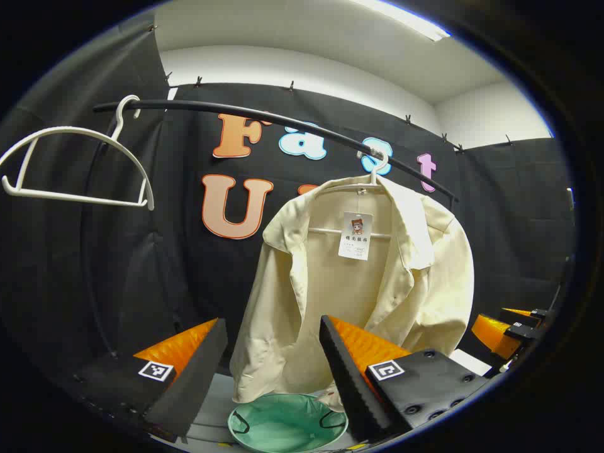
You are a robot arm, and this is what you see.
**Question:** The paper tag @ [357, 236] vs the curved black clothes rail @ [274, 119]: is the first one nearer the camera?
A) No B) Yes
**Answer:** A)

